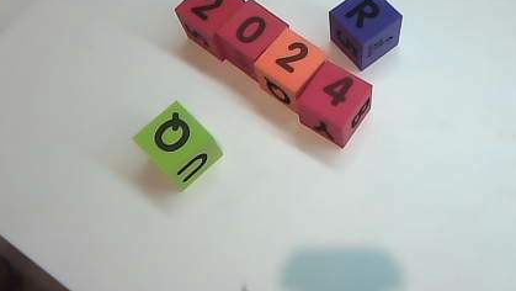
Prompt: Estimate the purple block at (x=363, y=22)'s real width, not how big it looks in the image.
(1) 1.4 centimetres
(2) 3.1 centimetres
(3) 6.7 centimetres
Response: (3)

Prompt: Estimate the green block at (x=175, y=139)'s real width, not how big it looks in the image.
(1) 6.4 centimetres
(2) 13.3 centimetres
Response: (1)

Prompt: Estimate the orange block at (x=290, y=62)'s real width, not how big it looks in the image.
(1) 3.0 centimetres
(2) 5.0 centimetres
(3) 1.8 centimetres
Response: (2)

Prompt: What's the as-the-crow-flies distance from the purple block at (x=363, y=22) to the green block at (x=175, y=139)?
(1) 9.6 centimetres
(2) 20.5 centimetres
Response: (2)

